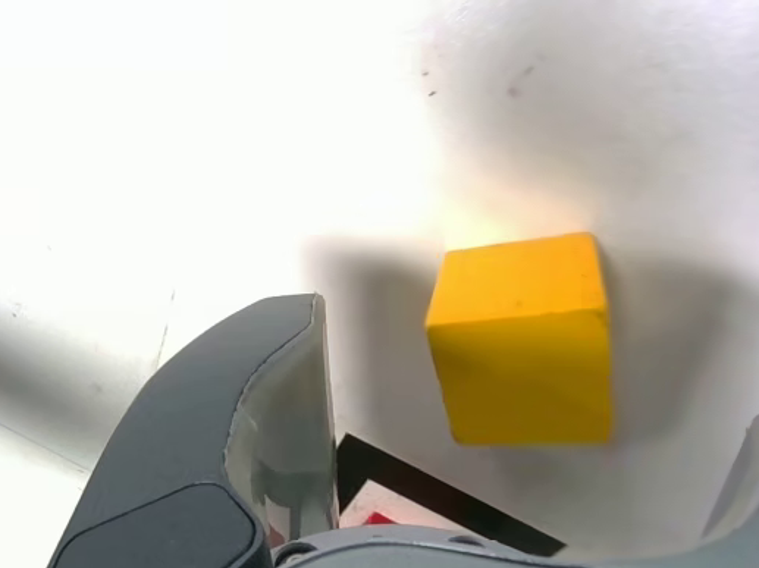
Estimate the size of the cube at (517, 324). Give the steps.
True size ≈ 5.5 cm
Opposite edges: (514, 241), (523, 445)
Apparent size = √((523 − 514)² + (445 − 241)²) = 204 px
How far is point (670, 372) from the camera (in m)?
0.17
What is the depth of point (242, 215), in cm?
18.1
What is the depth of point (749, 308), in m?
0.15
